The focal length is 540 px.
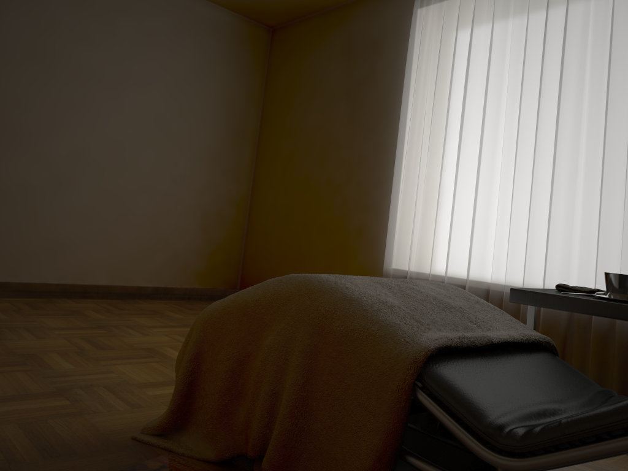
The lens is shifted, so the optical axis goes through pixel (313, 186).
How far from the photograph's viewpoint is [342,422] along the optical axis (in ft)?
3.56

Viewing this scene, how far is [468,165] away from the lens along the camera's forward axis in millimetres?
3123

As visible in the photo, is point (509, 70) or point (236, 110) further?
point (236, 110)

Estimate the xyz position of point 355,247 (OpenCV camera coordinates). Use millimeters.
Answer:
(290, 425, 3789)

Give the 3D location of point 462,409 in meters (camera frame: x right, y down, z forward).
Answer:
(0.26, 0.39, 0.95)

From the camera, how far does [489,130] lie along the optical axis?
3.03 meters

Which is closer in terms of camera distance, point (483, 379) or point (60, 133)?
point (483, 379)

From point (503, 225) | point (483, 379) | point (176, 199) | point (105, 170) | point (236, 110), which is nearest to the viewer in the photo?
point (483, 379)

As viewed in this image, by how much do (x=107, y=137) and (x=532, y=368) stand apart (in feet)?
11.5

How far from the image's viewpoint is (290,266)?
4.27m

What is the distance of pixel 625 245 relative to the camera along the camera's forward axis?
2426mm

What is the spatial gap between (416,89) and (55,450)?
280 centimetres

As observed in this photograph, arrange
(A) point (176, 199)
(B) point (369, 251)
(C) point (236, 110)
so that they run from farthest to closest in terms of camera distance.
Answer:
(C) point (236, 110)
(A) point (176, 199)
(B) point (369, 251)

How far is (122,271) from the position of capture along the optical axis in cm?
405

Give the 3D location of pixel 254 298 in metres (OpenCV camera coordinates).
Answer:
(-0.15, 0.28, 1.37)

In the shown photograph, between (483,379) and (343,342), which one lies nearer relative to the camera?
(483,379)

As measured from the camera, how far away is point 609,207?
2.52 meters

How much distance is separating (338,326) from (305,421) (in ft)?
0.70

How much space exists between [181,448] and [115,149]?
2978 mm

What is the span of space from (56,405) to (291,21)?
12.4ft

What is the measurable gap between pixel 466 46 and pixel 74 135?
271 cm

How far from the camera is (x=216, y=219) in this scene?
4.59m

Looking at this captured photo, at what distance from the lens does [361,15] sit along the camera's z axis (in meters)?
4.11
